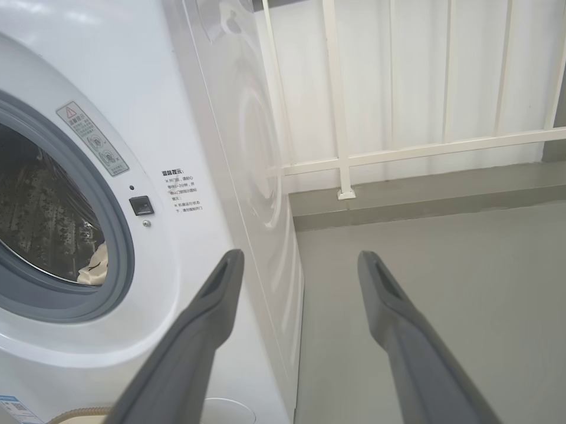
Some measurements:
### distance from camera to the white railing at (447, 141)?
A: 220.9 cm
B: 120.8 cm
B

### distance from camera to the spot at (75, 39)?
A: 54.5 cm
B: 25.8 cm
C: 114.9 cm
B

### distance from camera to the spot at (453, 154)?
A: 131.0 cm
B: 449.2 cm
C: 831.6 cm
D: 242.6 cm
A

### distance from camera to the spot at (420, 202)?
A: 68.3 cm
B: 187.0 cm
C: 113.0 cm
C

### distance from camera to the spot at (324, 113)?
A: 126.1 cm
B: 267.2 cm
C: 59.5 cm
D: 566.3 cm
A

